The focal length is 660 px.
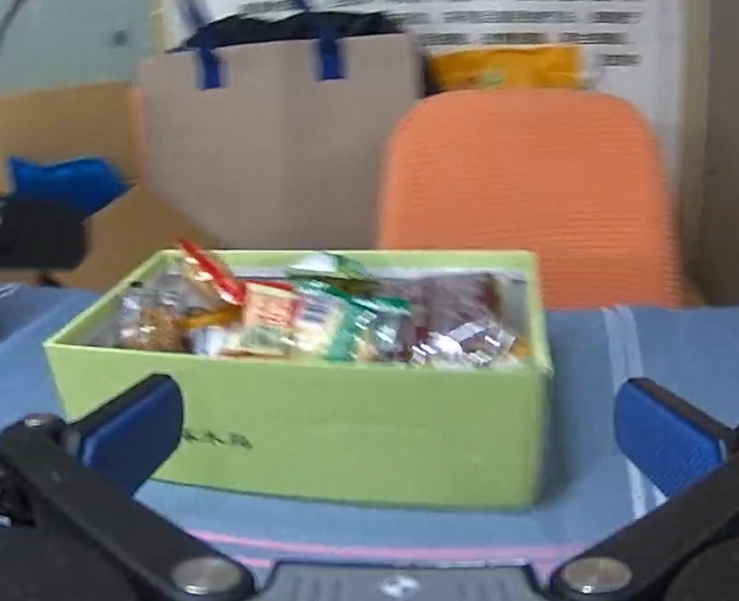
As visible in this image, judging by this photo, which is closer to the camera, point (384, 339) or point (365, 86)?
point (384, 339)

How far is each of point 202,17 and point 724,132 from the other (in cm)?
87.7

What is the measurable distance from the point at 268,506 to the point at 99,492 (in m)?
0.304

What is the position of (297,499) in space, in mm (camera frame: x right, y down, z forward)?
(-42, 114, 365)

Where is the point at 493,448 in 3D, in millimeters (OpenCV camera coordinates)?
(61, 74, 321)

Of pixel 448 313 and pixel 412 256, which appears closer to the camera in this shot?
pixel 448 313

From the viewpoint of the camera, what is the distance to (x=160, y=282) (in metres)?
0.480

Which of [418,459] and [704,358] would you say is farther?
[704,358]

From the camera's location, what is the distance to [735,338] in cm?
47.1

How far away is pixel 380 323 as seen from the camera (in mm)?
364

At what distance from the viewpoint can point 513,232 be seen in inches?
30.57

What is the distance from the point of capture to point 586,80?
3.379ft

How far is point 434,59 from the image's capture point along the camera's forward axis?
3.480ft

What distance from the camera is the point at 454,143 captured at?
2.578 ft

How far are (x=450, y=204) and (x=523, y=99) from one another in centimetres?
16.0

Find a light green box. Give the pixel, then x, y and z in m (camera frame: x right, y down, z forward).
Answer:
(349, 431), at (-0.010, 0.067, 0.334)

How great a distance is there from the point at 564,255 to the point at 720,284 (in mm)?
561

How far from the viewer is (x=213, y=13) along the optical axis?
3.627ft
